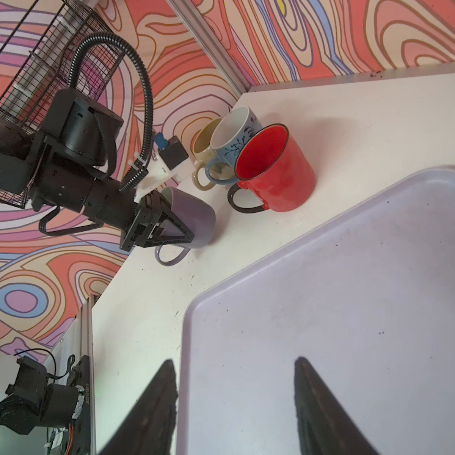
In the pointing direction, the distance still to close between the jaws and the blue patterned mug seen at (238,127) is 14.4 inches.
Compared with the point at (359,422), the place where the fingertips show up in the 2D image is higher.
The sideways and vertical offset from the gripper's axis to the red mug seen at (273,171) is 2.3 inches right and 0.1 inches up.
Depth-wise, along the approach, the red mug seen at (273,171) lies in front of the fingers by 9.8 inches.
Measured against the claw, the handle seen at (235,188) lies right.
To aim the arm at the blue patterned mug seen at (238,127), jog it 0.7 inches right and 1.5 inches up.
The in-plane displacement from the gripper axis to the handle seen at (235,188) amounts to 0.5 inches right and 1.1 inches down.
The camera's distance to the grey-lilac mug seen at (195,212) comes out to 16.1 inches.
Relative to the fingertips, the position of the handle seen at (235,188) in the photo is higher.
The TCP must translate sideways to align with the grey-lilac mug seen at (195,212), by 2.0 inches left.
